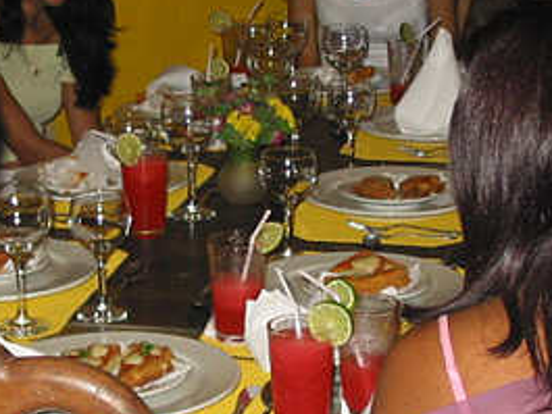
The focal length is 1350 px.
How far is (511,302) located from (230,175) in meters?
1.25

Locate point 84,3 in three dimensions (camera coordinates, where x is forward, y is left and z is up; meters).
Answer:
(3.64, 0.52, 0.56)

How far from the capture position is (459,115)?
1.34m

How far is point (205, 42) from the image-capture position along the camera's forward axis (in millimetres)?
4990

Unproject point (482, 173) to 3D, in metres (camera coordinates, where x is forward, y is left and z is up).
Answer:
(1.32, -0.20, 0.03)

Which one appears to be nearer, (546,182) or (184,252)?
(546,182)

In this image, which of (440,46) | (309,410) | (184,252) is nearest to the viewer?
(309,410)

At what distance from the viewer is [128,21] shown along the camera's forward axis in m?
4.77

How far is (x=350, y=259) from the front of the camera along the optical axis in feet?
7.05

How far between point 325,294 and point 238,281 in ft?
0.80

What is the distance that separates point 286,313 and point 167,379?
184 mm

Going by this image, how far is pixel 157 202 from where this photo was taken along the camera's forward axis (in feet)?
7.74

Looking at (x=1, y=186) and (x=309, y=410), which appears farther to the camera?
(x=1, y=186)

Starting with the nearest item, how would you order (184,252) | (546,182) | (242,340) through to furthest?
(546,182) → (242,340) → (184,252)

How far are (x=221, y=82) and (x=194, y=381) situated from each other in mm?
1273

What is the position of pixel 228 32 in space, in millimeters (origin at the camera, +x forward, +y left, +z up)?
(3852, 136, 499)

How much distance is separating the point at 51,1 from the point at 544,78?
241 cm

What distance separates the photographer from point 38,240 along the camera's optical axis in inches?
77.1

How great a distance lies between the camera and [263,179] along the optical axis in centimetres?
225

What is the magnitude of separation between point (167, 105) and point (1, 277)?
637 millimetres

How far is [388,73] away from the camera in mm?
3707

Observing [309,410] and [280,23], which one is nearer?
[309,410]

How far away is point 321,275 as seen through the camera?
198 centimetres
